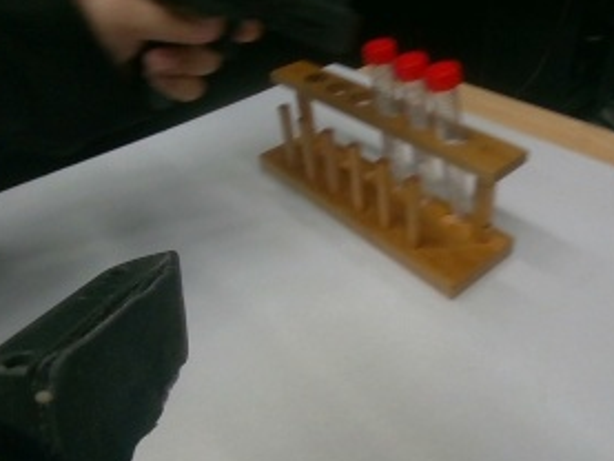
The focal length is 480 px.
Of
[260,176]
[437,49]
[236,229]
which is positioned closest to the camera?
[236,229]

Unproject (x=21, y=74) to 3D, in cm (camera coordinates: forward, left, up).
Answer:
(30.2, 16.3, 9.0)

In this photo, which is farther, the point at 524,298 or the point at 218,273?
the point at 218,273

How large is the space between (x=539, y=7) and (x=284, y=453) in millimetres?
1502

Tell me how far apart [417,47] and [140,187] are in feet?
4.55

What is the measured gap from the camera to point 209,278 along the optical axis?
1.197ft

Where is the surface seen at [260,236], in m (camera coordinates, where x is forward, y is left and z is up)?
(0.395, 0.036, -0.005)

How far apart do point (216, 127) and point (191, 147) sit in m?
0.05

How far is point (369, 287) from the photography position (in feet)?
1.09

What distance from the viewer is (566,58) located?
142.6 centimetres

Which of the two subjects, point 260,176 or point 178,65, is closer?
point 178,65

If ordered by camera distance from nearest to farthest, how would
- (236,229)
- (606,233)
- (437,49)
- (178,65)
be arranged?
(178,65) < (606,233) < (236,229) < (437,49)

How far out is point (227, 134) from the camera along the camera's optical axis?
21.33 inches

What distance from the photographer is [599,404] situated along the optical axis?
0.781ft

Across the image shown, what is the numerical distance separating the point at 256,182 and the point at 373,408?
25.6cm

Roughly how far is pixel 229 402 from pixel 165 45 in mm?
218

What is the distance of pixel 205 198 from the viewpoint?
448 millimetres

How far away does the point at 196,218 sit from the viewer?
0.43 meters

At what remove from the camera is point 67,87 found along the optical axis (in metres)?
0.32

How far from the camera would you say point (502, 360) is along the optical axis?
0.885ft

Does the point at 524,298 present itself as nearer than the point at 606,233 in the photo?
Yes

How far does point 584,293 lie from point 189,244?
0.965 feet

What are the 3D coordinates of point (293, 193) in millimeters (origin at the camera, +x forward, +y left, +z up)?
(435, 10, 32)
